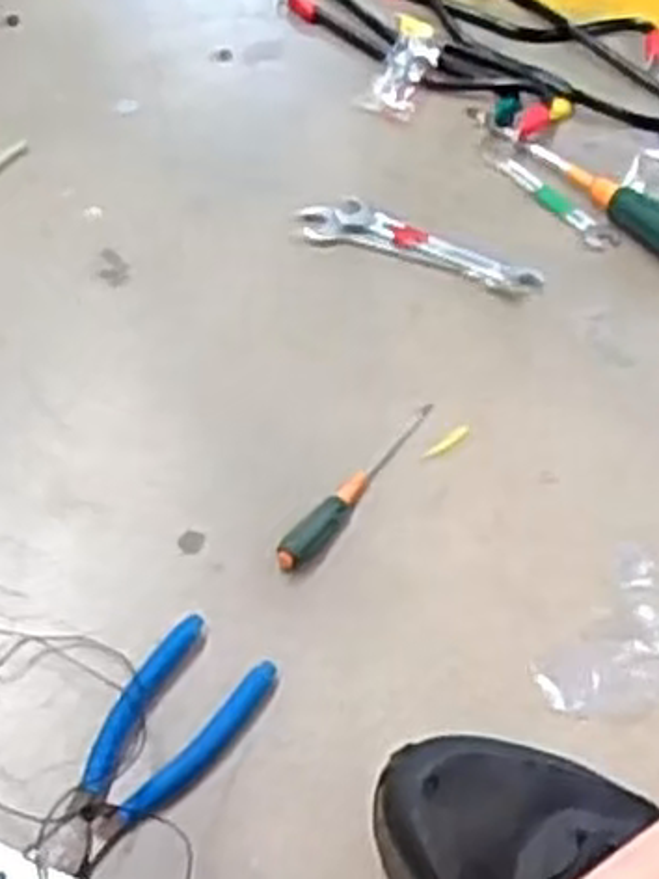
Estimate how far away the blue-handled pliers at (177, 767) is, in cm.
64.3
